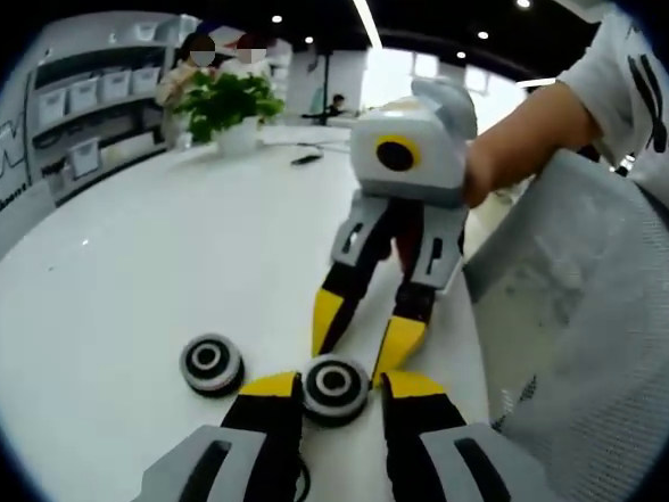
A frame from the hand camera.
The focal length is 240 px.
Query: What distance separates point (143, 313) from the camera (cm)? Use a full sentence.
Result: From the viewpoint of this photo, point (143, 313) is 16.4 cm away.
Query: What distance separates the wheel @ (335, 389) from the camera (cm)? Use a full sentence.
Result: From the viewpoint of this photo, the wheel @ (335, 389) is 11.7 cm away.
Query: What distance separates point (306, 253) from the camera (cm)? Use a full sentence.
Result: From the viewpoint of this photo, point (306, 253) is 25.8 cm away.
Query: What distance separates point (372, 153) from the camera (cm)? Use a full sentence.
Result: From the viewpoint of this photo, point (372, 153) is 13.5 cm away.
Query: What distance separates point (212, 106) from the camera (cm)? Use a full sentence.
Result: From the viewpoint of this photo, point (212, 106) is 55.7 cm away.
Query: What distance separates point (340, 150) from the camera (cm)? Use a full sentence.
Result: From the viewpoint of this photo, point (340, 150) is 77.3 cm away.
